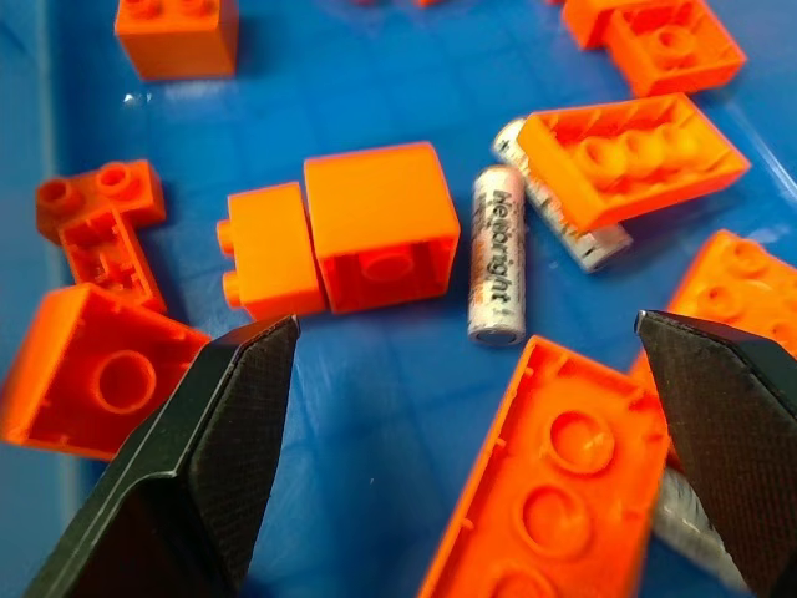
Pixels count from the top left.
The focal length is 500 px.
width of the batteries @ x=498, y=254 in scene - 1.4 cm.
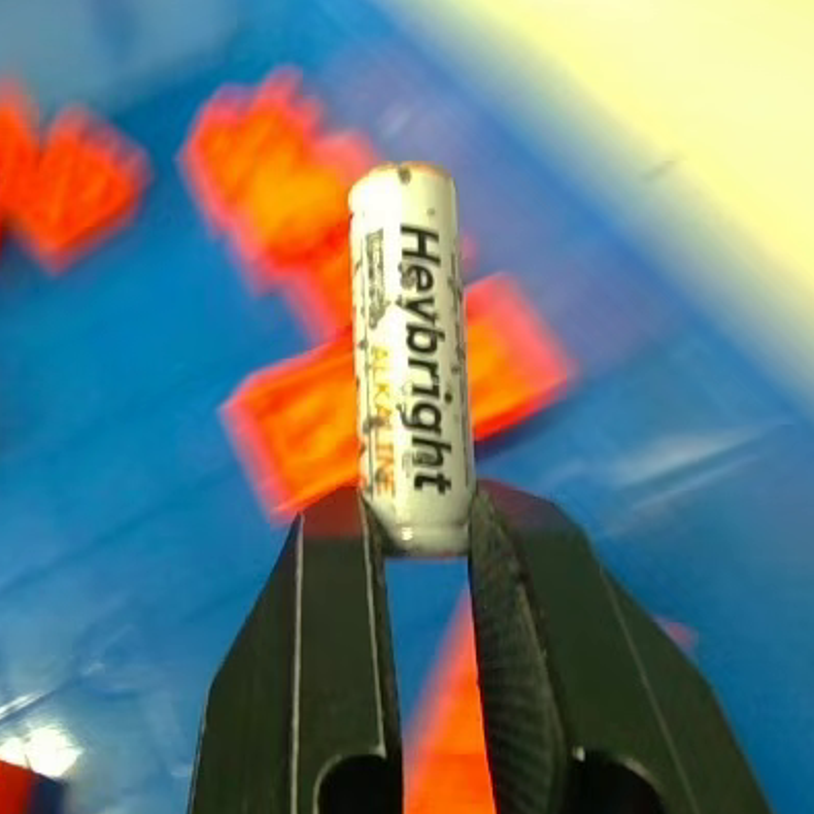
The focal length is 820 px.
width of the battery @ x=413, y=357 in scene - 1.4 cm.
